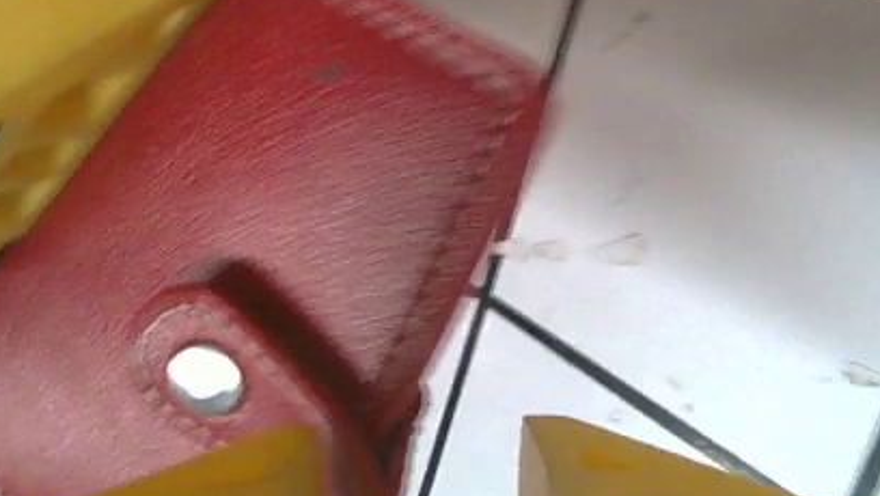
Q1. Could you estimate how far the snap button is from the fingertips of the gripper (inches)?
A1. 1.2 inches from the fingertips.

